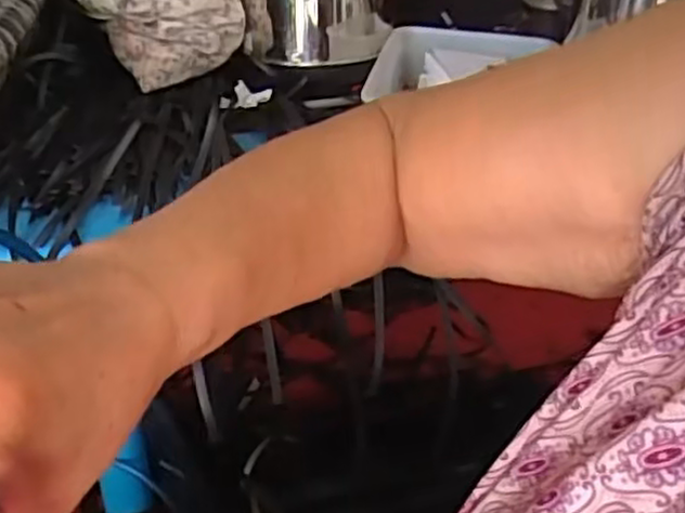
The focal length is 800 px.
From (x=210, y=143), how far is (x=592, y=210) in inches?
25.17

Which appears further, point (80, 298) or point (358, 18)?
point (358, 18)

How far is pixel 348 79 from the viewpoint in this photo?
990 millimetres

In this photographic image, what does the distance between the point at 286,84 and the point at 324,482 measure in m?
0.51

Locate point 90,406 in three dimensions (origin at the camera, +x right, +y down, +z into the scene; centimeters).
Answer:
(-7.3, 4.3, 23.1)

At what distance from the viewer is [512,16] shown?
126.5cm

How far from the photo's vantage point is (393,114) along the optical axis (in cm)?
40.2

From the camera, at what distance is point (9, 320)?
218 millimetres

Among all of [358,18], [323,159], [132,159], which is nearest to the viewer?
[323,159]

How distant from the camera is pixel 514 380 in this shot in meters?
1.40

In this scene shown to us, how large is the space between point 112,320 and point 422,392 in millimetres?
1134

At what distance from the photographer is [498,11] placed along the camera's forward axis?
1271 mm

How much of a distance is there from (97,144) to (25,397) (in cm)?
68.1

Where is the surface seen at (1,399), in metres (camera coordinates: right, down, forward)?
(-0.085, 0.036, 0.197)

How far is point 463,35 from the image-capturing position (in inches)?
40.63

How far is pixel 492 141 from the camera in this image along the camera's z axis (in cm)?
33.8

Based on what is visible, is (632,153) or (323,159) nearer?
(632,153)

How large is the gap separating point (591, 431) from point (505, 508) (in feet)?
0.15

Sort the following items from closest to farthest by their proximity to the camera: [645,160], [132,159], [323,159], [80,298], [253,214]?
[80,298] → [645,160] → [253,214] → [323,159] → [132,159]

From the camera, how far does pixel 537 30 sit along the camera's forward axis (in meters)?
1.06

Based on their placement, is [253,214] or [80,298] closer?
[80,298]

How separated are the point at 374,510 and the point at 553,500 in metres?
0.80

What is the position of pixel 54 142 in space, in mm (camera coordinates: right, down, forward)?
(-308, -123, 835)
